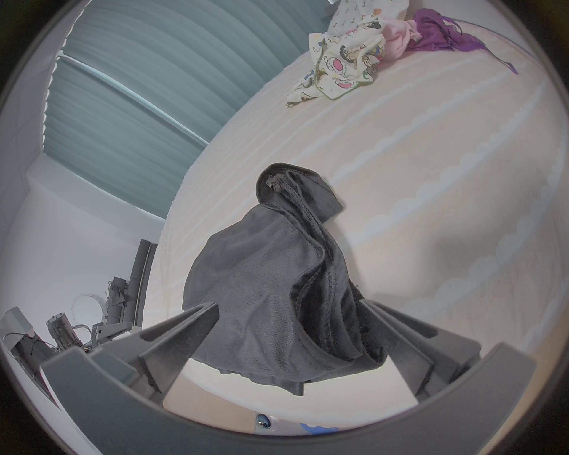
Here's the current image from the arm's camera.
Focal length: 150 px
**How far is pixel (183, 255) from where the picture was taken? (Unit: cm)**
40.7cm.

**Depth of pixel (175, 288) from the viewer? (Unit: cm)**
37.0cm.

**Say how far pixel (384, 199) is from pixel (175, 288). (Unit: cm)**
51.5cm.

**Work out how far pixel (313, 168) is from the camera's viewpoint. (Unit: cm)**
19.6cm.

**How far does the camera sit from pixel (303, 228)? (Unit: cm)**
13.3cm.

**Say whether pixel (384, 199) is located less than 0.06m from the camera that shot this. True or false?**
False.

